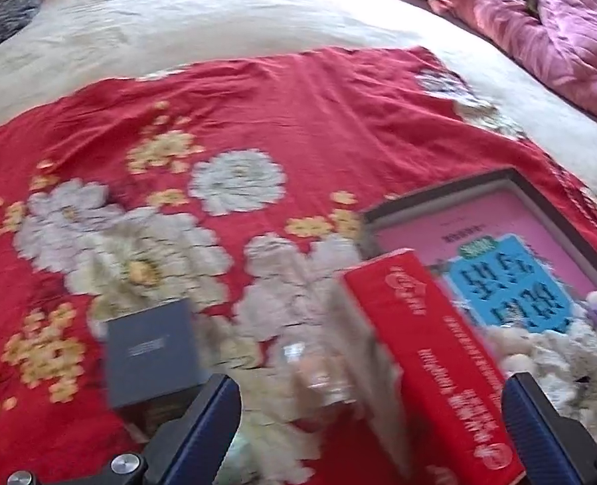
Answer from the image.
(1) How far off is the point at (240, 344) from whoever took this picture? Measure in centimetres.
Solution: It's about 33.2cm away.
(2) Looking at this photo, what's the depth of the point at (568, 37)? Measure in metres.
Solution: Looks like 0.678m.
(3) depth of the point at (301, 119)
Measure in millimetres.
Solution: The camera is 540mm from the point at (301, 119).
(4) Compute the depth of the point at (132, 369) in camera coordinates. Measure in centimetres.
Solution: Somewhere near 25.7cm.
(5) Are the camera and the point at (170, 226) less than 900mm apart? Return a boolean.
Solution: True
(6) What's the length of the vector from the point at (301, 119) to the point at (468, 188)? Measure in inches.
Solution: It's about 9.5in.
